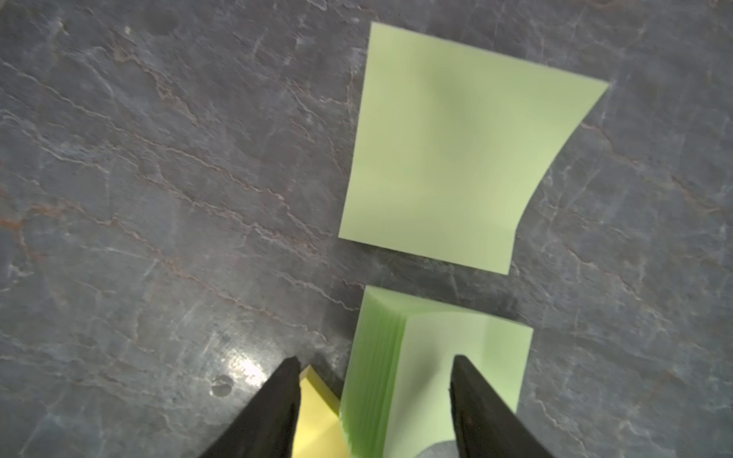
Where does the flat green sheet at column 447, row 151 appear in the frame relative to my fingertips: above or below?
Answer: above
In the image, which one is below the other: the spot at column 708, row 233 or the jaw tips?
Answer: the jaw tips
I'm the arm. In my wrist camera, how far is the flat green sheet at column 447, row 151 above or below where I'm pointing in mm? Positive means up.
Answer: 65
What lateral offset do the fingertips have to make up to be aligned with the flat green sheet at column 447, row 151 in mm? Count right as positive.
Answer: 32
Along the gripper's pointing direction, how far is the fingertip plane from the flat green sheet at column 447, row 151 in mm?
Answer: 46
